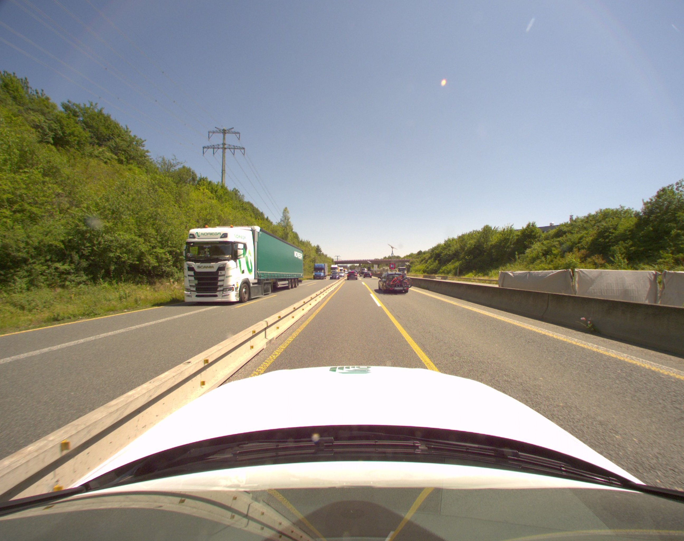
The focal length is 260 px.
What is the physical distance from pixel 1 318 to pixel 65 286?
163 inches

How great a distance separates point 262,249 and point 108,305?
24.4 ft

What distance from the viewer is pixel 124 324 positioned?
7.79 metres

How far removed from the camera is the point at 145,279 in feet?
51.8

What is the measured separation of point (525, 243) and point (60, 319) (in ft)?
215

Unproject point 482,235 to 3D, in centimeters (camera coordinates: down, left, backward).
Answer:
(-810, -3372, -6345)

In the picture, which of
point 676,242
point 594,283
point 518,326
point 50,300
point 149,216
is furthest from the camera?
point 676,242

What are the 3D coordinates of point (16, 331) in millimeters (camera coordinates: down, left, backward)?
(1695, 9078, -7038)

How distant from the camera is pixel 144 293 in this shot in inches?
543

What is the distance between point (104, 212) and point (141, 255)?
9.62 feet

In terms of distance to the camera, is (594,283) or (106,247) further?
(106,247)

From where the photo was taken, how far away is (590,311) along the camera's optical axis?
21.4 ft

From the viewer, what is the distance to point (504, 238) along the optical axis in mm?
54822

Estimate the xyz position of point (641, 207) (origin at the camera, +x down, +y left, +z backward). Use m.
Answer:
(-7.46, -36.46, -31.65)

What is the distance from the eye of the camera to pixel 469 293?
527 inches

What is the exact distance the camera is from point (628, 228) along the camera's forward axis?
30824 mm

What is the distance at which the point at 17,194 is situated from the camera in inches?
403

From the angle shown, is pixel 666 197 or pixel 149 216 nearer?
pixel 149 216

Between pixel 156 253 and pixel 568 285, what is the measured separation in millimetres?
22218

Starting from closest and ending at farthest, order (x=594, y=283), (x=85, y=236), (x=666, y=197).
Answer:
(x=594, y=283)
(x=85, y=236)
(x=666, y=197)

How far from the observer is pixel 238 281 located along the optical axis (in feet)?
41.9

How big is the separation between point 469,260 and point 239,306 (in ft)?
213

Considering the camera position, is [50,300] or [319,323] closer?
[319,323]
